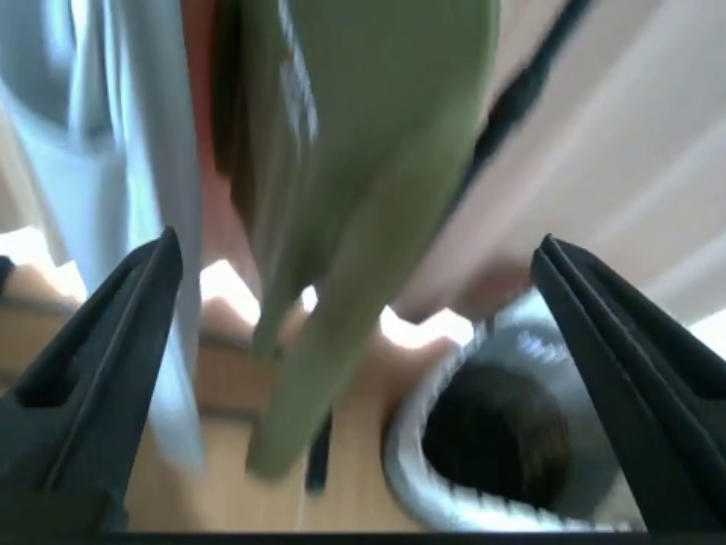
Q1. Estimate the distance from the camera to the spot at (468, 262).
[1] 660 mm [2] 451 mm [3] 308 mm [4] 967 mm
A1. 4

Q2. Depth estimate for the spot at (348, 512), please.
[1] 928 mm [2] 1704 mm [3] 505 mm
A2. 1

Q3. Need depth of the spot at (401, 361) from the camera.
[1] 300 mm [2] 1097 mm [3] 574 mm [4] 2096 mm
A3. 2

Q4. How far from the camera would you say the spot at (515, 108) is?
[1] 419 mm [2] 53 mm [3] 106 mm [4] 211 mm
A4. 1

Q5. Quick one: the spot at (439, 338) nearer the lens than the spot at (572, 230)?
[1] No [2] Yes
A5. 1

